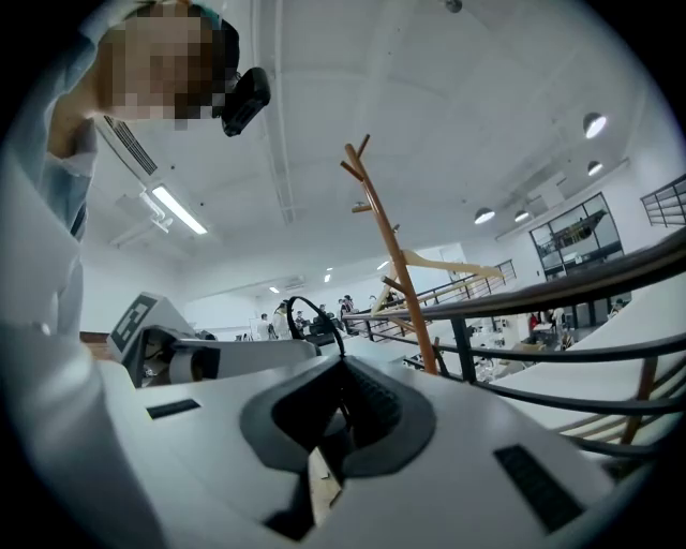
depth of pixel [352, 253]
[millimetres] 3558
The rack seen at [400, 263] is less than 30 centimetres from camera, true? no
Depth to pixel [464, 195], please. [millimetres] 3451
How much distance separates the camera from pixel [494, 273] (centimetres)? 26.0
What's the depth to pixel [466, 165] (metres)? 2.634
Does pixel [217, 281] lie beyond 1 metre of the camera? yes
